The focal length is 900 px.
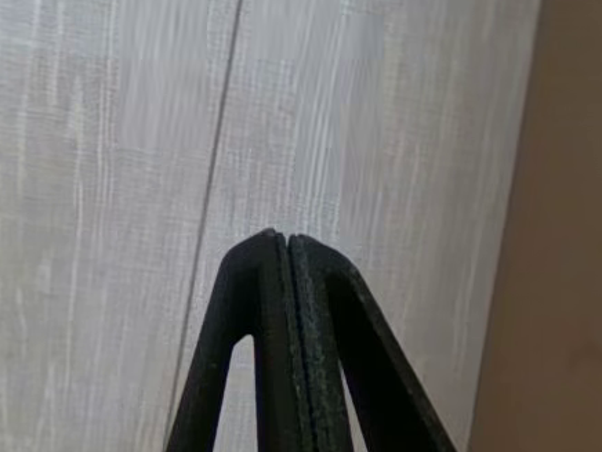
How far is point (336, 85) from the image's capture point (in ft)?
0.951

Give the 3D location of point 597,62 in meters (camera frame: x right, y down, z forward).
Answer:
(0.084, -0.046, 0.274)

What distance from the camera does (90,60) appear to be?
270 mm

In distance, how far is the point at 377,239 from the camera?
0.992ft

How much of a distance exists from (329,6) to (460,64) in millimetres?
46

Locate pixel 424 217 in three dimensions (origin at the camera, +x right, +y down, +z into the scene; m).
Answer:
(0.040, -0.002, 0.304)

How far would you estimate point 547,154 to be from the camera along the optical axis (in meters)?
0.292

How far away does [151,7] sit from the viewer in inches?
10.72

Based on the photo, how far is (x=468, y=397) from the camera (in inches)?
12.56

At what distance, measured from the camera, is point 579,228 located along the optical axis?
273 millimetres

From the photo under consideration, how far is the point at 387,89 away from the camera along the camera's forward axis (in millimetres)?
293

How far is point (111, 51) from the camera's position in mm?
272

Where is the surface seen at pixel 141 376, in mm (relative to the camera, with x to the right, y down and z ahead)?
(-53, 50, 290)
